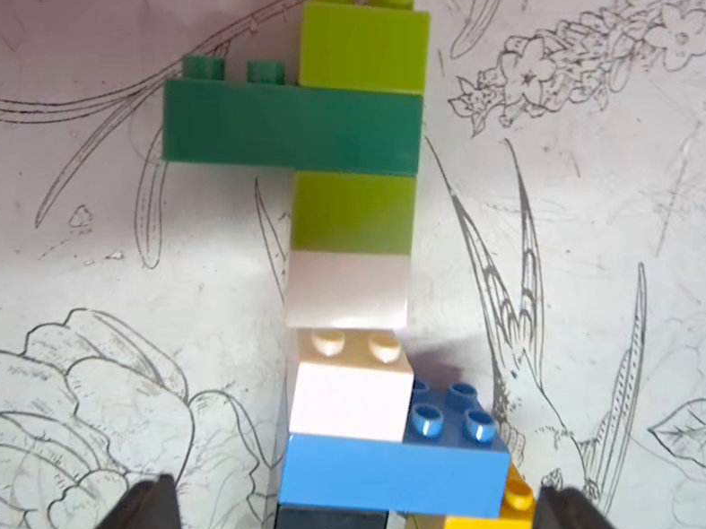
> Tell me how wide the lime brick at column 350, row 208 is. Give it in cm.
1.9 cm
